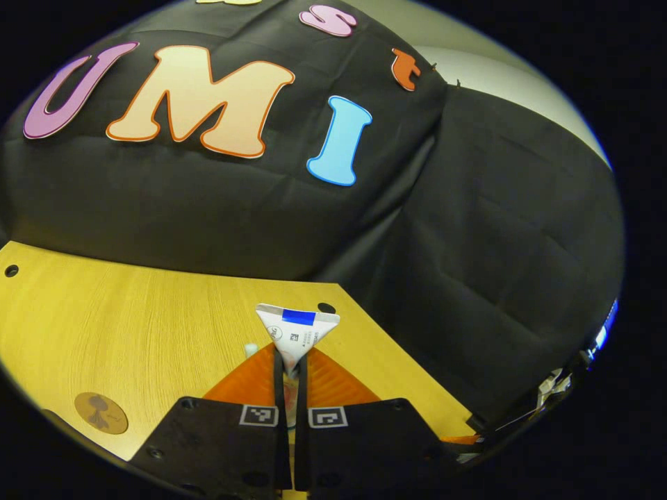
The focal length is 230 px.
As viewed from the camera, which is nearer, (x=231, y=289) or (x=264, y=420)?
(x=264, y=420)

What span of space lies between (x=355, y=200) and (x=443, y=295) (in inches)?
17.89

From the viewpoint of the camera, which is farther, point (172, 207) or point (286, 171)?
point (286, 171)

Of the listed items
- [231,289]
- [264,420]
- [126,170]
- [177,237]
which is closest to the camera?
[264,420]

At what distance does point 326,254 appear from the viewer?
0.707m

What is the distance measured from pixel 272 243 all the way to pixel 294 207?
12.4 centimetres

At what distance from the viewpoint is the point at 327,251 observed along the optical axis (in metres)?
0.703

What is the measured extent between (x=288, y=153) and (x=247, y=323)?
1.435 feet

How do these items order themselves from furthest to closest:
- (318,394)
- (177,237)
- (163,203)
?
(177,237), (163,203), (318,394)

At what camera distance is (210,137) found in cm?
34.2

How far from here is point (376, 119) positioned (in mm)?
542

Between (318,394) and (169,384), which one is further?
(169,384)

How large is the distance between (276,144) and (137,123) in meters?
0.312

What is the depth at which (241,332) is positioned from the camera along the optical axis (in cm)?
36.6

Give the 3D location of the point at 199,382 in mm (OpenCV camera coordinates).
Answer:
(-175, 210, 212)

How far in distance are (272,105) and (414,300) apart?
0.771 m

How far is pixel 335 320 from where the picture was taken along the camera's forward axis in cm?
13.0

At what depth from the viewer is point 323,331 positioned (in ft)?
0.411

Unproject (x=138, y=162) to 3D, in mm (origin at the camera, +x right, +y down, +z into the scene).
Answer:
(-367, -204, 274)

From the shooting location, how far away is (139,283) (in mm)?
329

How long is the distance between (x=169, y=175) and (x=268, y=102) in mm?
275

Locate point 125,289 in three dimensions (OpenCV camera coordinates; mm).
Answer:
(-407, 90, 290)

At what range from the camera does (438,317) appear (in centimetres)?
66.9
